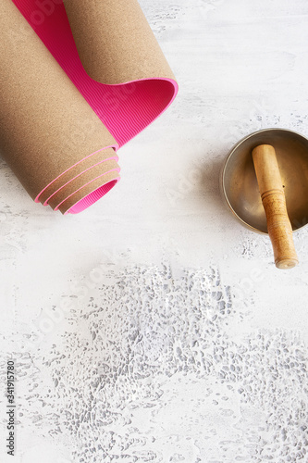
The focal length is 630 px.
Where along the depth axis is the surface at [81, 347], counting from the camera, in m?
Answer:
around 0.936 meters
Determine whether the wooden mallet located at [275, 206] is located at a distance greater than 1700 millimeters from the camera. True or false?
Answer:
false
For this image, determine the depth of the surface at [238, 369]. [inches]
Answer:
around 37.0 inches
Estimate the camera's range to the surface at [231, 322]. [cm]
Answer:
around 94.7 centimeters
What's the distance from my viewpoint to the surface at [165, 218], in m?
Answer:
around 0.958 meters
